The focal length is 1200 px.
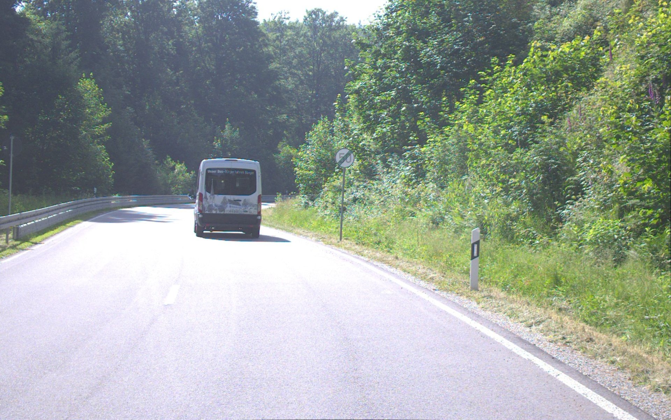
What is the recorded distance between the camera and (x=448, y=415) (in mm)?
8164

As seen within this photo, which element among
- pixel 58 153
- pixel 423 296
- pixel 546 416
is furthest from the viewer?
pixel 58 153

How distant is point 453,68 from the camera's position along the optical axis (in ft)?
161

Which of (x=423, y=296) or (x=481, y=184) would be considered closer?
(x=423, y=296)

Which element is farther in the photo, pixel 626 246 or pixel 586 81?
pixel 586 81

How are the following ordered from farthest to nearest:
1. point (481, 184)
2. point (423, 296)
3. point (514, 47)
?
point (514, 47)
point (481, 184)
point (423, 296)

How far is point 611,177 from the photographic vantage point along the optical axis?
21943 millimetres

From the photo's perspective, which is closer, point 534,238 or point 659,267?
point 659,267

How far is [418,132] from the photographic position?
159 ft

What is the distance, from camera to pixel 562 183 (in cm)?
2580

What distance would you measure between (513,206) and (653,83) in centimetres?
506

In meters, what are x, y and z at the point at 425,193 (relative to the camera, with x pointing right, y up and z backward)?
(3.06, 0.39, -39.80)

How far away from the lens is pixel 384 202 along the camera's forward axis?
152ft

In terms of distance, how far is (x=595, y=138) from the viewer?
83.6ft

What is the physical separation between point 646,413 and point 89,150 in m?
71.5

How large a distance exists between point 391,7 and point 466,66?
734 cm

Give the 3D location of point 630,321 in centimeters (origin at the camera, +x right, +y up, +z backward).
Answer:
(369, -142, -1487)

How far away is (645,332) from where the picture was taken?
14318mm

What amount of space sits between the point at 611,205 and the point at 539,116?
8.18 meters

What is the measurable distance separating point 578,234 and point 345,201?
35.6 metres

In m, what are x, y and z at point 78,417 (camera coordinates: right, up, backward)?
(-1.72, -1.42, -8.09)

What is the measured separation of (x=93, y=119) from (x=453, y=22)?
34868 mm

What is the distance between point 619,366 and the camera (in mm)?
10661
